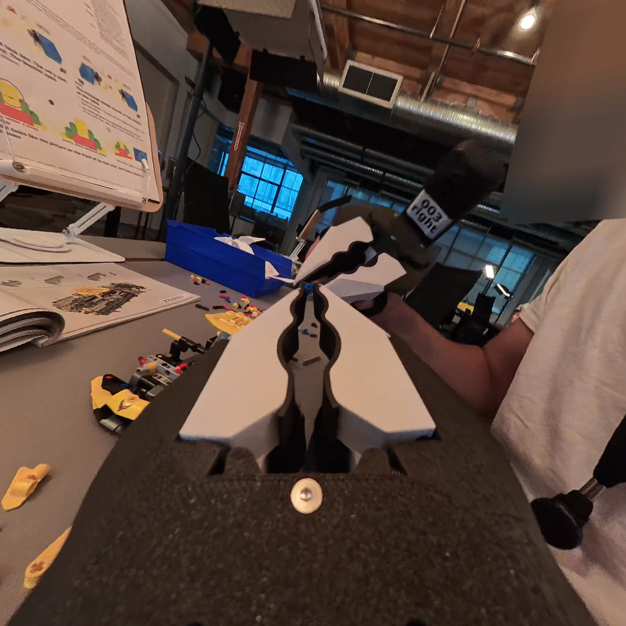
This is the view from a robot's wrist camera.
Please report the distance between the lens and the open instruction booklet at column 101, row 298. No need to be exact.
~38 cm.

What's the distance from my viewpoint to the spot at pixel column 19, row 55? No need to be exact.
~35 cm.

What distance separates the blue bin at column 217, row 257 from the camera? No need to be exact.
~64 cm.

